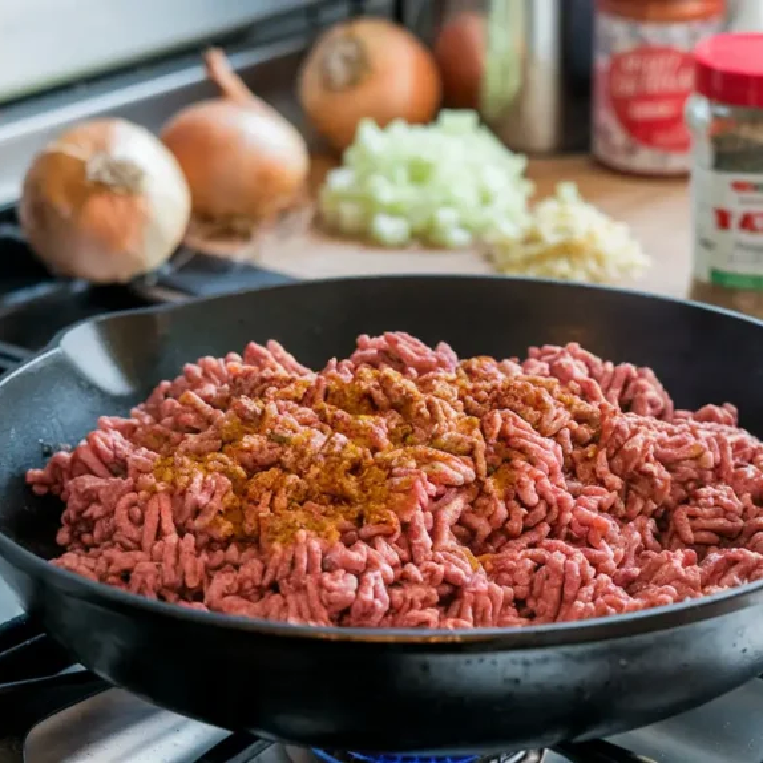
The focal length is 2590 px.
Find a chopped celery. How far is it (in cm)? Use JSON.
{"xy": [427, 184], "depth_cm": 113.0}
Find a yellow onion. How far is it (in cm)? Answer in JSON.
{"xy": [237, 158], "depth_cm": 109.8}
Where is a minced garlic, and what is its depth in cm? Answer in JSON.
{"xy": [572, 243], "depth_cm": 105.9}
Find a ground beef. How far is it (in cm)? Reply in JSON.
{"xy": [430, 489], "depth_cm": 76.3}
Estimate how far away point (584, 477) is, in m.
0.794
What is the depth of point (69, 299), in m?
1.048
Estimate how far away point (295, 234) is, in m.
1.126
